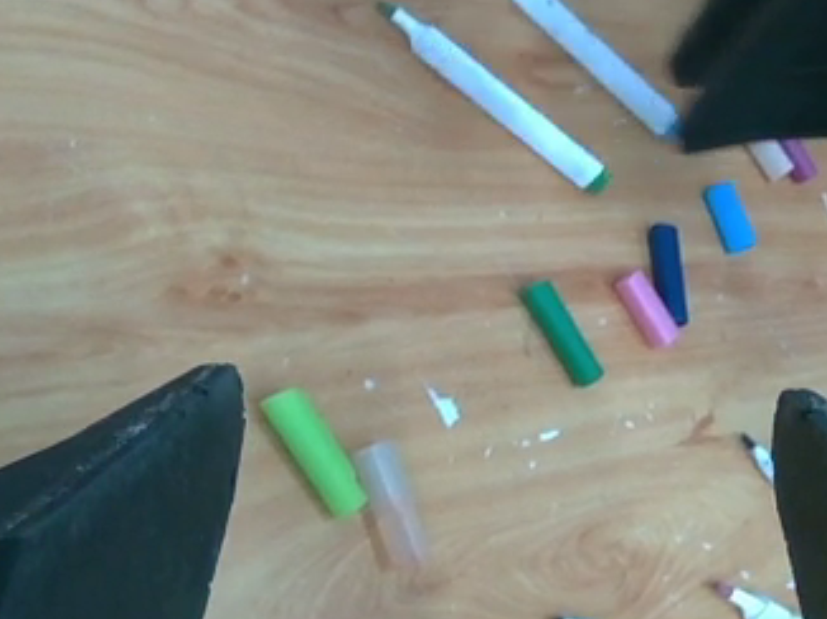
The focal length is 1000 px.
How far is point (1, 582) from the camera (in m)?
0.08
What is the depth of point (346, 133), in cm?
34.5
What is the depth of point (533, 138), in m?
0.39
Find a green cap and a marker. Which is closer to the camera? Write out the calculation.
Green cap: at (293, 412), depth ≈ 28.9 cm
Marker: at (437, 52), depth ≈ 37.1 cm
Compare the depths: 28.9 < 37.1
Answer: green cap
